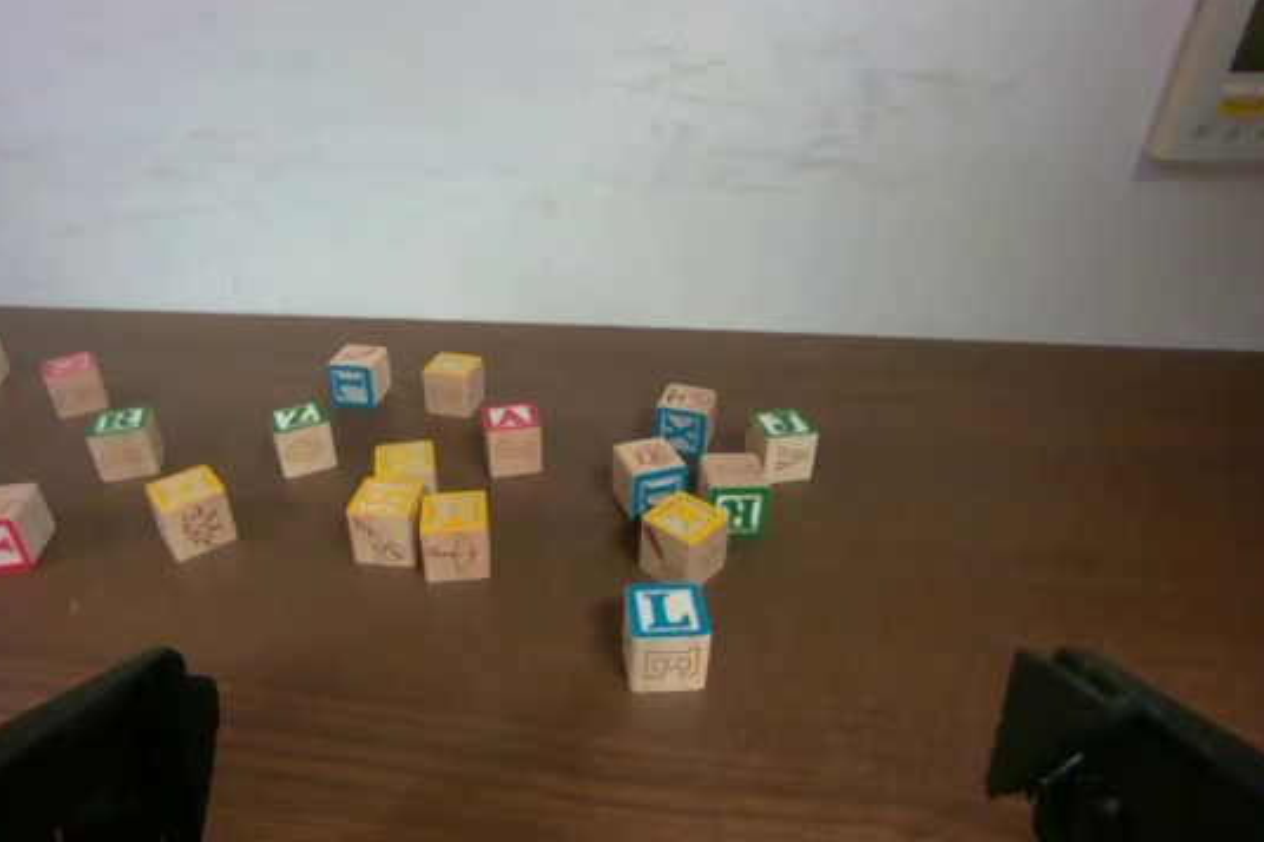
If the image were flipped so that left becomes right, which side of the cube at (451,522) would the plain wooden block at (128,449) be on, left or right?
Right
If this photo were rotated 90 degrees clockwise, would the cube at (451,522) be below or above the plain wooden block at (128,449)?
Below
